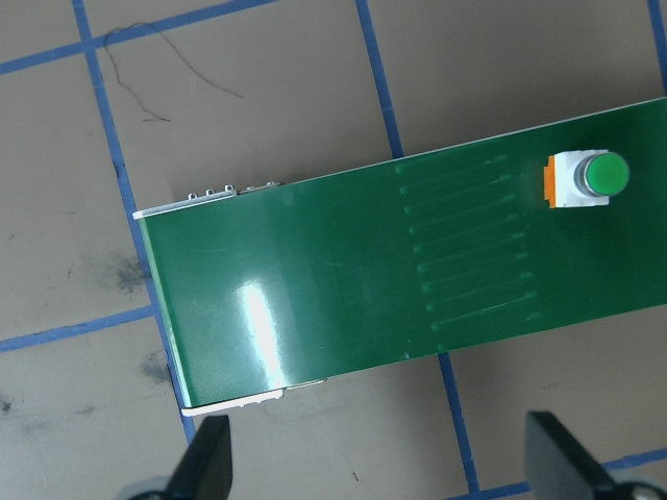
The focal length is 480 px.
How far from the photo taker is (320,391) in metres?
0.439

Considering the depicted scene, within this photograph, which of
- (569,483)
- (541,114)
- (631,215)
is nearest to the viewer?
(569,483)

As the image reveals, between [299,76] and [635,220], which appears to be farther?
[299,76]

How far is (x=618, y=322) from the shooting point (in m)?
0.431

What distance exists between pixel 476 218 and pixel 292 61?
211mm

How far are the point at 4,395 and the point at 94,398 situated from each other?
8.5cm

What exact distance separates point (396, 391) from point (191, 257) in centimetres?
21.8

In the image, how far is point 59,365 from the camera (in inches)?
17.41

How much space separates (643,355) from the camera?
0.432 meters

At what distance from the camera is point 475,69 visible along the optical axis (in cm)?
41.9

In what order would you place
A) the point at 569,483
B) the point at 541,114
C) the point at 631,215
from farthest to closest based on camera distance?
the point at 541,114 → the point at 631,215 → the point at 569,483

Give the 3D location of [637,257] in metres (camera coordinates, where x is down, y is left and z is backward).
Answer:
(0.008, -0.220, -0.355)

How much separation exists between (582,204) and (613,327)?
0.523 ft

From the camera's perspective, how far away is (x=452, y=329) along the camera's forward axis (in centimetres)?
35.9

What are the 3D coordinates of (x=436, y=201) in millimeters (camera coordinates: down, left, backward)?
(-34, -71, -356)

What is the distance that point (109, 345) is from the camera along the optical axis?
1.444 ft

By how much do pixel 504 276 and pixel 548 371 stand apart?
13.6cm

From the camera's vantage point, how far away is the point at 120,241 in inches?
17.10

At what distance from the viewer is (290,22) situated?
0.420 metres

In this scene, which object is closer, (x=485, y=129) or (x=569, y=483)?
(x=569, y=483)

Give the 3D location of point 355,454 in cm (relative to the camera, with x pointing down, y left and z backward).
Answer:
(19.1, -1.5, -44.3)

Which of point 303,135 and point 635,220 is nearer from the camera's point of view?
point 635,220

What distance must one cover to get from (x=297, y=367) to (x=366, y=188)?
0.144 meters
